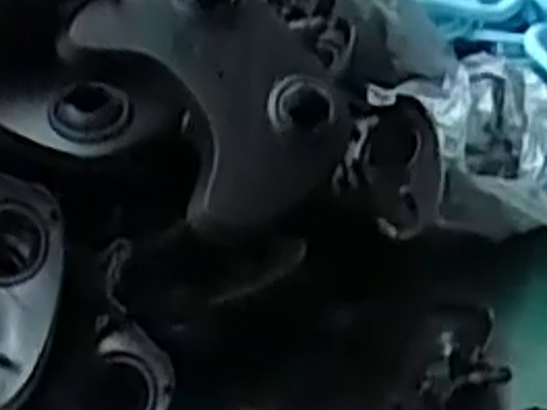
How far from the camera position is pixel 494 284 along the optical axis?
556mm

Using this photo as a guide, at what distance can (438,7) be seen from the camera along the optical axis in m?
0.677

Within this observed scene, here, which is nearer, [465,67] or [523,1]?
[465,67]

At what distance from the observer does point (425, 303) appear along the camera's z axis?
53.4cm

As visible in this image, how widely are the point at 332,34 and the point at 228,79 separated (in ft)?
0.255

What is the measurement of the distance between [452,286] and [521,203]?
2.35 inches

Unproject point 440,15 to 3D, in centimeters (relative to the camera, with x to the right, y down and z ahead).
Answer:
(9.8, -11.2, 68.0)

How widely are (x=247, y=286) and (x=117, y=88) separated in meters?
0.101

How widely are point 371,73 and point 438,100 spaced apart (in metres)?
0.045

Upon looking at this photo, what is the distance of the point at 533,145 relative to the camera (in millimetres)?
608

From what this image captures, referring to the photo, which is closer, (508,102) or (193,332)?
(193,332)

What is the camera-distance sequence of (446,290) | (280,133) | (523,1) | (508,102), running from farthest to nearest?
(523,1) → (508,102) → (446,290) → (280,133)

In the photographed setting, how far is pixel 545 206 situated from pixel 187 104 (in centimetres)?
19.5

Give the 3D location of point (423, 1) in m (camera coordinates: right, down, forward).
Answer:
(0.087, -0.118, 0.664)

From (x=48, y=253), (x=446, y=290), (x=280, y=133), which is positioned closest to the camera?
(x=48, y=253)

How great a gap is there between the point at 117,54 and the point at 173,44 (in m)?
0.023

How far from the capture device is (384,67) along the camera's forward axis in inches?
24.68

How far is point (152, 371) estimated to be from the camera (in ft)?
1.473

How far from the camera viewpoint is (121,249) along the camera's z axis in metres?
0.458

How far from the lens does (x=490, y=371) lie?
46.0cm

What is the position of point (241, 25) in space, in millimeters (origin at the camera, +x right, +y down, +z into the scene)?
(-14, -77, 500)

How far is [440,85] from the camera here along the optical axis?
623mm

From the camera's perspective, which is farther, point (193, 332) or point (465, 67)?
point (465, 67)
